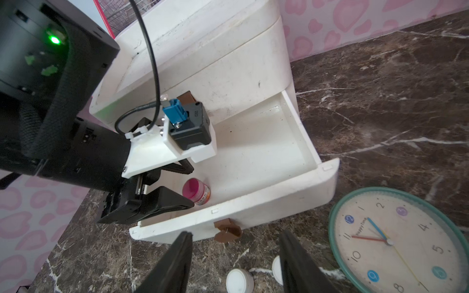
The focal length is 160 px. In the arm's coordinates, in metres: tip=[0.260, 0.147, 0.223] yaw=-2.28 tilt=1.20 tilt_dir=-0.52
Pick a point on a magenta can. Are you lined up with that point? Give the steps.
Magenta can: pixel (196, 190)
Spot straight below the gripper: (295, 272)
Error right in the picture ≈ -0.106 m
Error up in the picture ≈ 0.090 m
Picture right, in the arm's axes = (cos(yaw), sin(yaw)) = (cos(-2.28), sin(-2.28)) = (-0.651, -0.759)
Picture up, in the arm's axes = (-sin(yaw), cos(yaw)) = (0.759, -0.651)
Move = error right · picture right + error up · picture up = -0.106 · (-0.651, -0.759) + 0.090 · (0.759, -0.651) = (0.137, 0.022) m
Target = tip + move = (0.260, 0.147) + (0.137, 0.022) = (0.397, 0.169) m
Length of the move = √(0.137² + 0.022²) = 0.139 m
Lined up (within 0.02 m)? 0.139 ≥ 0.02, so no
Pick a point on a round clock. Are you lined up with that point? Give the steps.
Round clock: pixel (401, 248)
Spot straight below the gripper: (295, 272)
Error right in the picture ≈ 0.126 m
Error up in the picture ≈ 0.016 m
Picture right, in the arm's axes = (cos(yaw), sin(yaw)) = (cos(-2.28), sin(-2.28)) = (-0.651, -0.759)
Picture up, in the arm's axes = (-sin(yaw), cos(yaw)) = (0.759, -0.651)
Move = error right · picture right + error up · picture up = 0.126 · (-0.651, -0.759) + 0.016 · (0.759, -0.651) = (-0.070, -0.106) m
Target = tip + move = (0.260, 0.147) + (-0.070, -0.106) = (0.190, 0.041) m
Length of the move = √((-0.070)² + (-0.106)²) = 0.127 m
Lined up (within 0.02 m)? 0.127 ≥ 0.02, so no
